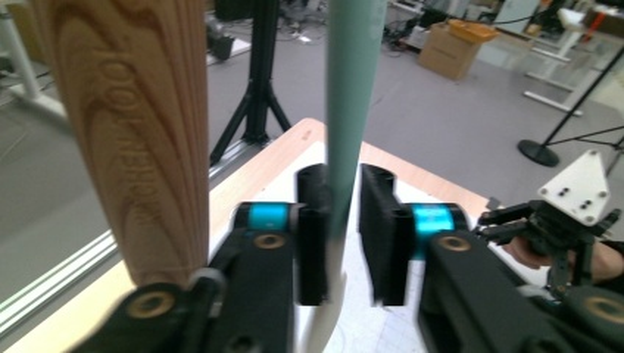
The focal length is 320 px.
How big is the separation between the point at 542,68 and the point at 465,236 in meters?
4.54

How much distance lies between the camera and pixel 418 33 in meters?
3.22

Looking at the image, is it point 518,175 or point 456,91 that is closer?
point 518,175

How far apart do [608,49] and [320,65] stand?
3102mm

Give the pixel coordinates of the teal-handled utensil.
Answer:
(351, 111)

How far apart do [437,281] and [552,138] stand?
8.718 feet

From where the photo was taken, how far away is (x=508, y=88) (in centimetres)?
306.8

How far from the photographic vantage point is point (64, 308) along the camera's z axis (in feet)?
1.22

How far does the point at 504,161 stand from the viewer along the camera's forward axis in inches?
80.62

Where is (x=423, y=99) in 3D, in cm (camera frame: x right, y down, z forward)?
(87.1, -60.2, 250.4)

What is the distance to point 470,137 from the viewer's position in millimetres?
2191

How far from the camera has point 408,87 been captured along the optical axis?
8.624 feet

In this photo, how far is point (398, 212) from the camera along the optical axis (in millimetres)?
79

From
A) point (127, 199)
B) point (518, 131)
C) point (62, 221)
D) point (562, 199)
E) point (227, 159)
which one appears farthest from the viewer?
point (518, 131)

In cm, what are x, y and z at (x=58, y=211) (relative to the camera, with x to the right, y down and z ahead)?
(-93.4, 13.0, 116.5)

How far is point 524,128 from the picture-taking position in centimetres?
246.9

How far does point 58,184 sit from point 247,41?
1.90 meters
